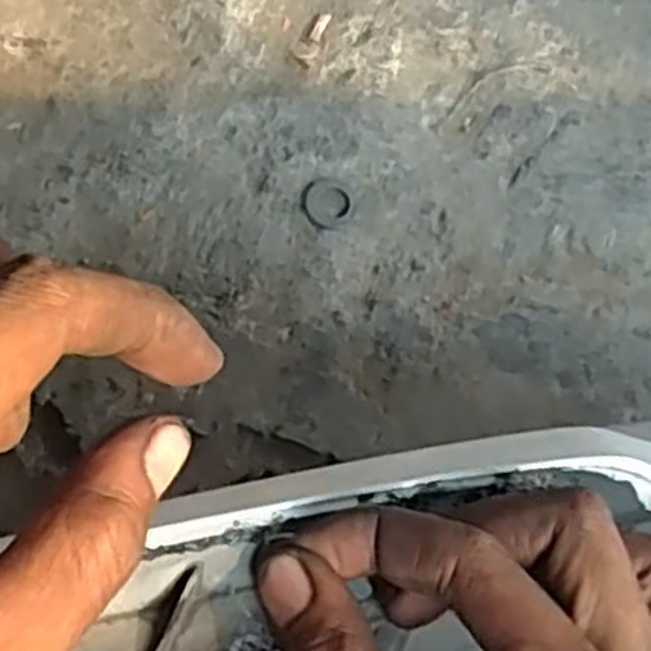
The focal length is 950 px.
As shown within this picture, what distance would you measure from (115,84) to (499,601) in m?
0.71

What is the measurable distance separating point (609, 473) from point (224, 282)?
51.0cm

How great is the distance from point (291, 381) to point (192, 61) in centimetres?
31.6

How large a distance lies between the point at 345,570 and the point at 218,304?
524 millimetres

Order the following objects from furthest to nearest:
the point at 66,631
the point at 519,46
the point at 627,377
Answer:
the point at 519,46 → the point at 627,377 → the point at 66,631

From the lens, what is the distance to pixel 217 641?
233 millimetres

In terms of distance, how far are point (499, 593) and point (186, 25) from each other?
738mm

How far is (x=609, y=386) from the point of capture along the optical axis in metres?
0.71

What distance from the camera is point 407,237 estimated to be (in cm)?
77.4

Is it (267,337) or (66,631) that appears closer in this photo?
(66,631)

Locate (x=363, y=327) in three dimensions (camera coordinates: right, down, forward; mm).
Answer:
(29, 1, 730)

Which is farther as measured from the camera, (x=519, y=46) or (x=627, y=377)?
(x=519, y=46)

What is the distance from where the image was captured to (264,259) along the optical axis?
764 millimetres

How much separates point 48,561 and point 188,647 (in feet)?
0.24

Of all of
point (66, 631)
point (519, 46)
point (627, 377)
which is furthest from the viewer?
point (519, 46)

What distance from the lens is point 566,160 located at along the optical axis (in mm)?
798

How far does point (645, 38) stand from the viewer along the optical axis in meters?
0.86

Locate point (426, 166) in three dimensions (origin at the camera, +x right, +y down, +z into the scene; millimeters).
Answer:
(84, -134, 798)

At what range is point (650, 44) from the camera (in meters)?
0.86

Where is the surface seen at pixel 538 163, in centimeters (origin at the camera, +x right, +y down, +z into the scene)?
(17.9, -13.6, 79.8)

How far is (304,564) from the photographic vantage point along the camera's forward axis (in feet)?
0.75

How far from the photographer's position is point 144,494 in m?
0.18
